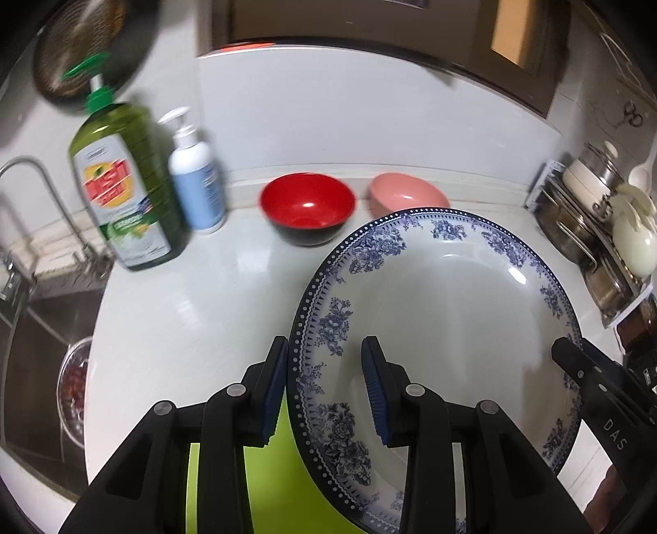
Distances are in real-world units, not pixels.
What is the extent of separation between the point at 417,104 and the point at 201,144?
1.012 ft

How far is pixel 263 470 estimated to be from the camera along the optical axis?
0.553 ft

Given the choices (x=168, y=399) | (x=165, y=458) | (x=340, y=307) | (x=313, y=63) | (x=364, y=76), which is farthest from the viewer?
(x=364, y=76)

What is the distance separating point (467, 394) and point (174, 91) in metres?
0.42

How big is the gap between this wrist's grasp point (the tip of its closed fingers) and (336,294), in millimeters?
27

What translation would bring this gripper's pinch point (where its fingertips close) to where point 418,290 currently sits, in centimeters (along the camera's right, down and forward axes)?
(5.6, -2.8, 1.4)

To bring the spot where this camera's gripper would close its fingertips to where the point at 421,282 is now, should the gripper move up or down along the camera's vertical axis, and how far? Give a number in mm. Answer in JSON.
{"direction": "up", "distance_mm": 32}

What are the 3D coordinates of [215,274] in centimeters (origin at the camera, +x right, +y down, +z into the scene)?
(-13.7, -0.5, 29.3)

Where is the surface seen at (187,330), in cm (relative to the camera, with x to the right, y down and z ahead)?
(-15.1, 5.7, 24.3)

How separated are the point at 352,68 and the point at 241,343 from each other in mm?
360

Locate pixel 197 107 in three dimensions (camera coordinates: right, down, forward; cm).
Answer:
(-16.7, -22.2, 24.1)

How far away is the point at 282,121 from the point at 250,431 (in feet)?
1.14

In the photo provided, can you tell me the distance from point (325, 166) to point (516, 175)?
45.9 centimetres

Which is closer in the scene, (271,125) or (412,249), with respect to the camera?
(412,249)

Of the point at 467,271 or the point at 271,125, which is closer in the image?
the point at 467,271

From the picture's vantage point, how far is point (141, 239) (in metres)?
0.24

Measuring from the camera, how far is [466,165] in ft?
1.30

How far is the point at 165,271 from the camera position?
28.8cm

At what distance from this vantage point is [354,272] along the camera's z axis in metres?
0.14

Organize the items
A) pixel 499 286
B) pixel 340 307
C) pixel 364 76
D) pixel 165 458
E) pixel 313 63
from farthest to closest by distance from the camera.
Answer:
pixel 364 76 → pixel 313 63 → pixel 499 286 → pixel 340 307 → pixel 165 458

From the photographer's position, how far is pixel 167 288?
0.897ft

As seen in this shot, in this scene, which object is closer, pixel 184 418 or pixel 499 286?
pixel 184 418

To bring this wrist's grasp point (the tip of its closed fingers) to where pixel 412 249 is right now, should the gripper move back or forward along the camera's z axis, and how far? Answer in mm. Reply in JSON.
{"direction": "forward", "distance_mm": 22}

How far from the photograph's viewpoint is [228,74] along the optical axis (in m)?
0.22

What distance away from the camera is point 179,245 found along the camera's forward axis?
299mm

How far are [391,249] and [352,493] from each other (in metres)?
0.13

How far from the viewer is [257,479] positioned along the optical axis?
0.16 metres
